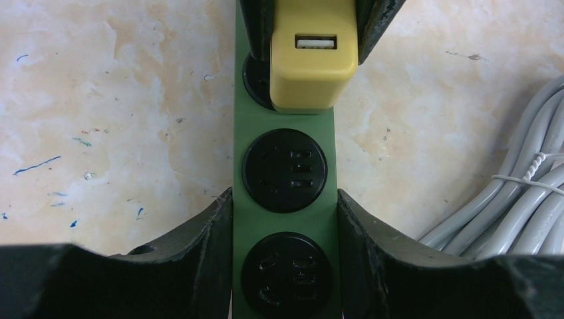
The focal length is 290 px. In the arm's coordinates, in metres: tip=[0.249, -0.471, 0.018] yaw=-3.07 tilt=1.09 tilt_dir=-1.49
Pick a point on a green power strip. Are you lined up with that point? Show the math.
Green power strip: pixel (312, 222)
Where the gripper would land, going straight down: (286, 196)
Gap right in the picture ≈ 0.012 m
Gap up in the picture ≈ -0.013 m
Picture right, in the arm's axes = (cos(yaw), sin(yaw)) = (cos(-3.07), sin(-3.07)) = (-0.997, -0.072)
Picture up, in the arm's axes = (-sin(yaw), cos(yaw)) = (0.072, -0.997)
Move = gap right · picture right + gap up · picture up = 0.012 · (-0.997, -0.072) + (-0.013) · (0.072, -0.997) = (-0.013, 0.012) m
New position = tip + move = (0.249, -0.471) + (-0.013, 0.012) = (0.236, -0.459) m
Length of the move = √((-0.013)² + 0.012²) = 0.018 m
Lined up (within 0.02 m)? 0.018 < 0.02, so yes
